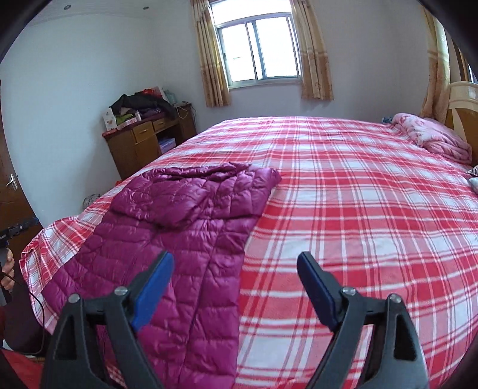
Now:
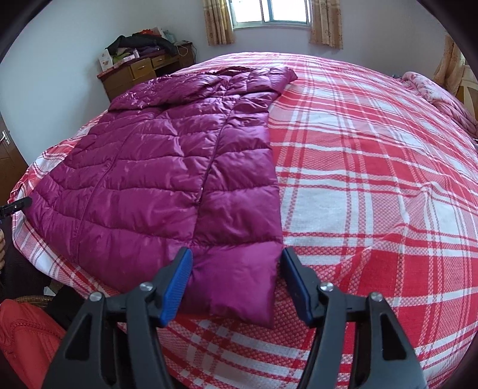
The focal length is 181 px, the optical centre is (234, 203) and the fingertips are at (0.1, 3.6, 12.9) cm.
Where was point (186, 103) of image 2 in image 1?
[177, 229]
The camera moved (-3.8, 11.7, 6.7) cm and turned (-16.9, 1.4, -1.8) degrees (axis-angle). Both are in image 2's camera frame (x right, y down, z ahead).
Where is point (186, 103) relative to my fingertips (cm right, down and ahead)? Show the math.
In image 1: (177, 229)
Lens distortion: too large to triangulate
Estimated depth ≈ 26.6 cm
Right of the camera ≈ -8.0 cm
Down from the camera ≈ -16.8 cm
Offset = (right, down, depth) - fingertips = (-8.0, -16.8, 26.6) - (0.1, 3.6, 12.9) = (-8.1, -20.4, 13.7) cm
Between the fingers? no
